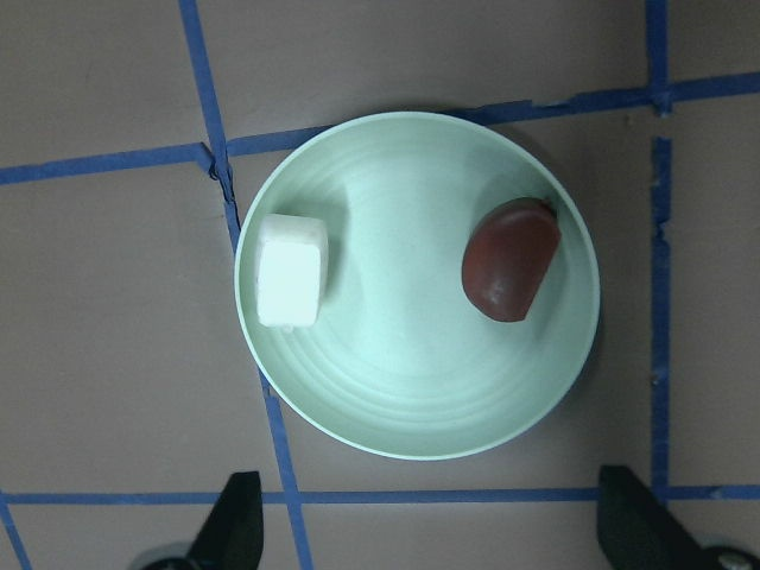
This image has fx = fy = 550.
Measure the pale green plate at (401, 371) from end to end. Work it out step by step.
Real span ≈ 19.4 cm
Edge pixels: (235, 286), (599, 286)
Apparent span = 599 - 235 = 364 px
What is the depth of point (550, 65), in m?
0.280
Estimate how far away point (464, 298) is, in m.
0.318
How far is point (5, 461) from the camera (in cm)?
41.0
